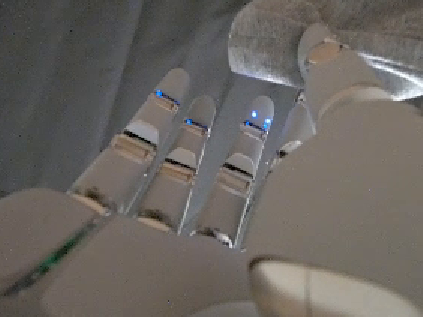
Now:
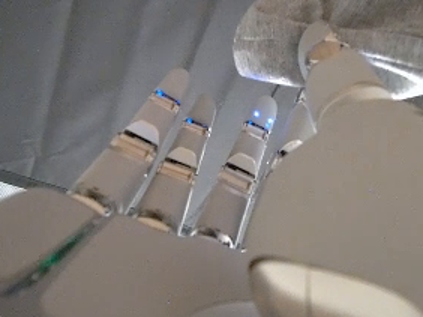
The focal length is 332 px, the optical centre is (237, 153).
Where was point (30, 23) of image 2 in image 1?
[90, 86]
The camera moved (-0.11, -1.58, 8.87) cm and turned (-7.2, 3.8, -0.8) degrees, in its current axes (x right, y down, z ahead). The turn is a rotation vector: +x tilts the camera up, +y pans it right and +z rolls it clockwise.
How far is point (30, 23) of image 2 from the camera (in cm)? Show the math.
Same point in image 1: (90, 86)
Lens distortion: small, but non-square pixels can throw off triangulation
Estimated depth ~ 54.0 cm
